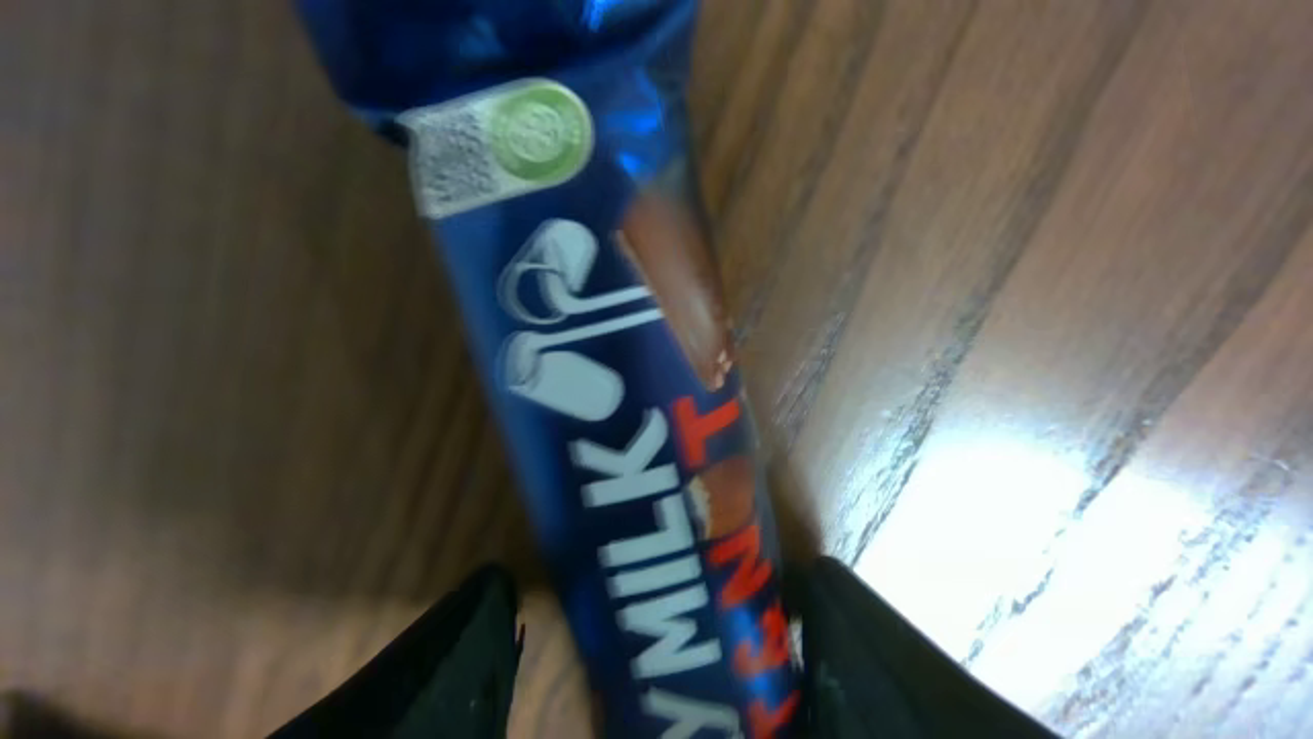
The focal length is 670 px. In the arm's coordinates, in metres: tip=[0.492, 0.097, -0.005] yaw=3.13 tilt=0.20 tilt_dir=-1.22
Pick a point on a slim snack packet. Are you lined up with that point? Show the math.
Slim snack packet: pixel (522, 89)
Spot straight below the gripper: (649, 610)
Gap right in the image ≈ -0.012 m
Gap up in the image ≈ 0.068 m
Image right, in the arm's axes = (cos(yaw), sin(yaw)) = (cos(3.13), sin(3.13)) = (-1.000, 0.012)
Image up, in the arm's axes = (-sin(yaw), cos(yaw)) = (-0.012, -1.000)
Move = gap right × image right + gap up × image up = -0.012 × (-1.000, 0.012) + 0.068 × (-0.012, -1.000) = (0.011, -0.068) m
Goal = tip + move = (0.492, 0.097) + (0.011, -0.068) = (0.503, 0.029) m
Distance to move = √(0.011² + (-0.068)²) = 0.069 m
Lined up (within 0.02 m)? 0.069 ≥ 0.02, so no
